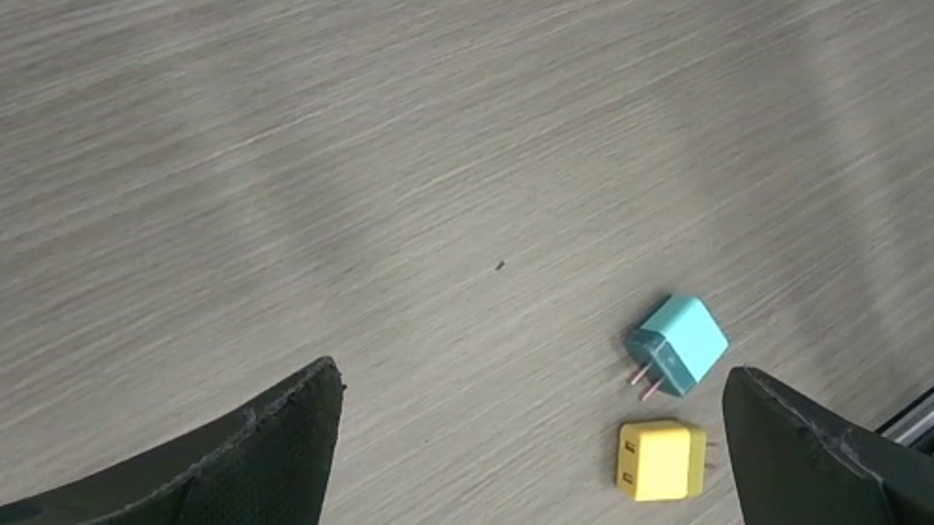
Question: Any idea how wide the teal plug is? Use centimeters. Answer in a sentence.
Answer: That'd be about 5.9 cm.

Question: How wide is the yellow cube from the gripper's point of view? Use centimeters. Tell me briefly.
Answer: Best guess: 4.9 cm.

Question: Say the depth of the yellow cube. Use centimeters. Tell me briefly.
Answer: About 40.9 cm.

